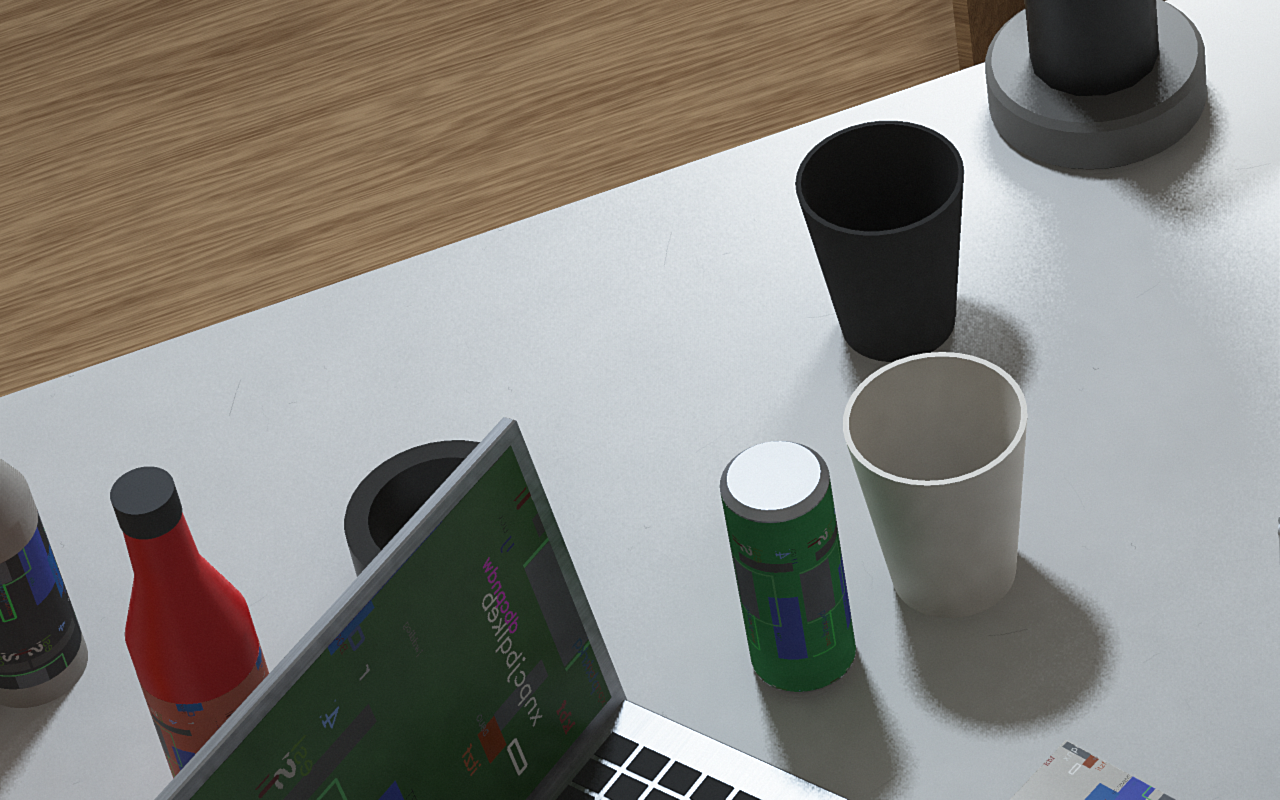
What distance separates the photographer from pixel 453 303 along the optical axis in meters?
2.204

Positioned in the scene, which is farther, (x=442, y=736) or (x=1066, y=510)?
(x=1066, y=510)

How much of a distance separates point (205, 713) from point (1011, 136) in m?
0.617

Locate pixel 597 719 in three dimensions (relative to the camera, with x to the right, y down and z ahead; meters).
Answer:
(-0.021, 0.158, 1.953)

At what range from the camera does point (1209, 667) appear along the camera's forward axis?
194.5 centimetres

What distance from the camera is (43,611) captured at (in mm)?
1999

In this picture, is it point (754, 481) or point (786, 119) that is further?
point (786, 119)

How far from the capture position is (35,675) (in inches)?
79.53

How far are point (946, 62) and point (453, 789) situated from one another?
5.857ft

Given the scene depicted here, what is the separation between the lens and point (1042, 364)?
2107mm

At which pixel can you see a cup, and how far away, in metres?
[942, 437], 1.994 metres

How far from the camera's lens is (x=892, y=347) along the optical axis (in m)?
2.113

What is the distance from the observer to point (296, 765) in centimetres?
178.1

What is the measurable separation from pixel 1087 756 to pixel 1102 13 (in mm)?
494

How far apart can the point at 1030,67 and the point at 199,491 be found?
0.522 meters

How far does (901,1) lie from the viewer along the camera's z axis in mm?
3621

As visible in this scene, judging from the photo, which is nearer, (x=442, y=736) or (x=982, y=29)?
(x=442, y=736)

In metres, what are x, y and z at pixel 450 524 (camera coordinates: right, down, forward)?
(-0.088, 0.058, 1.831)
